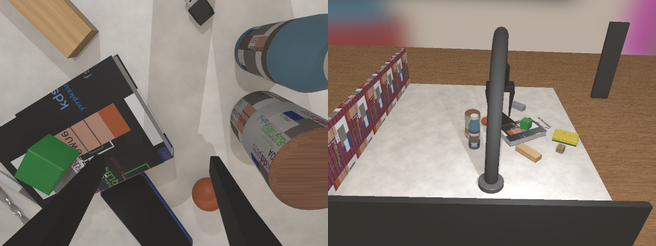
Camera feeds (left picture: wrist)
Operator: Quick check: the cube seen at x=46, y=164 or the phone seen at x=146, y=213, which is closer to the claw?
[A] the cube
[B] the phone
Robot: [A]
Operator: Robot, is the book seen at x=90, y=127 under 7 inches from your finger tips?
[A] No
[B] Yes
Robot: [B]
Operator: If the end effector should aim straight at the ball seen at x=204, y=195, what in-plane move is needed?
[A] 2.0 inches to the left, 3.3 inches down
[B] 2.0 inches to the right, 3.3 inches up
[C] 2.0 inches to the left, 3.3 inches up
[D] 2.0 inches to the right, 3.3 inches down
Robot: [D]
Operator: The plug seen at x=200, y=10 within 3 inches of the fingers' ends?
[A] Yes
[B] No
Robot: [B]
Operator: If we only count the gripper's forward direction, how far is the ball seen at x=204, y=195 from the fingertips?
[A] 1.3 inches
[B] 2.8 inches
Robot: [B]
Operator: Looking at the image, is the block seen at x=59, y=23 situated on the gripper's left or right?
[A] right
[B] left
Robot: [B]
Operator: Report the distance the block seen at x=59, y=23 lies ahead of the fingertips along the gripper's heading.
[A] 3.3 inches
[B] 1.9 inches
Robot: [A]
